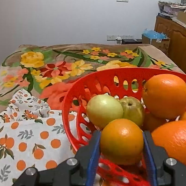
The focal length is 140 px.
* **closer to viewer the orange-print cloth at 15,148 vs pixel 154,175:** pixel 154,175
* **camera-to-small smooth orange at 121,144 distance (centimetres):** 9.4
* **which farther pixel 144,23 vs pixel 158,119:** pixel 144,23
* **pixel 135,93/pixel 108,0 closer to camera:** pixel 135,93
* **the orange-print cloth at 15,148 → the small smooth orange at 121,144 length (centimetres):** 23.7
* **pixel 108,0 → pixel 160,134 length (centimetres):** 199.4
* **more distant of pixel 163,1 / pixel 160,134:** pixel 163,1
